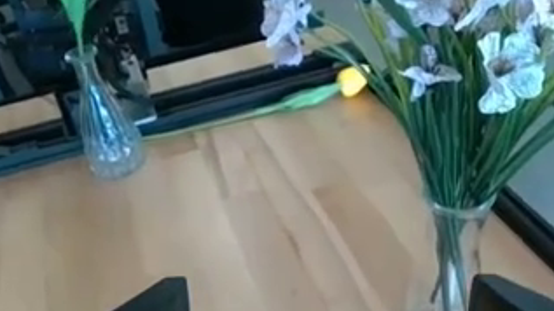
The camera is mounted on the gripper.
Could you estimate how far pixel (x=2, y=299) is from the camera? No need to be exact. Spell it out. fifty-two centimetres
Could you estimate how far pixel (x=88, y=25) is from the camera? No need to be exact. Spell it out. sixty centimetres
Could you estimate how far pixel (x=257, y=95) is from the camera? No need to be exact. Spell it out. seventy-six centimetres
Could you estimate how far pixel (x=546, y=285) is from the camera? No need to be exact. Spell it out. forty-seven centimetres
